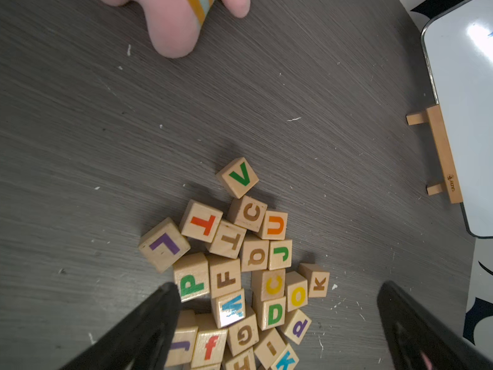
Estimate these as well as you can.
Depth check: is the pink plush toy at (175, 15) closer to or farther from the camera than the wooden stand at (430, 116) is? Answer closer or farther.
Closer.
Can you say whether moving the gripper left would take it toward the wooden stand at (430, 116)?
No.
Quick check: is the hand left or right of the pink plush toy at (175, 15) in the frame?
Right.
